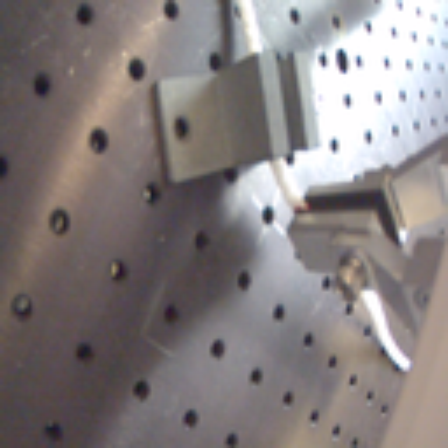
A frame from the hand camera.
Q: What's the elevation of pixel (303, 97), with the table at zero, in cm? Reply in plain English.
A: Pixel (303, 97) is 2.8 cm above the table.
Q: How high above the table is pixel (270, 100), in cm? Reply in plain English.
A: Relative to the table, the height of pixel (270, 100) is 2.9 cm.
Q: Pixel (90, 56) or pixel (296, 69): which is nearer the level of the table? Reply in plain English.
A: The one that's lower is pixel (90, 56).
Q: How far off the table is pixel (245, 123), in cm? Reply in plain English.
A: Relative to the table, the height of pixel (245, 123) is 1.7 cm.
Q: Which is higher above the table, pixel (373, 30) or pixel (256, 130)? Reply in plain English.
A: The one that's higher is pixel (256, 130).
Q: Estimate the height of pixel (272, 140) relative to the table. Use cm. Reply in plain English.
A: Relative to the table, the height of pixel (272, 140) is 2.9 cm.
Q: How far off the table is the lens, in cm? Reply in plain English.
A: The lens's height over the table is 12.3 cm.
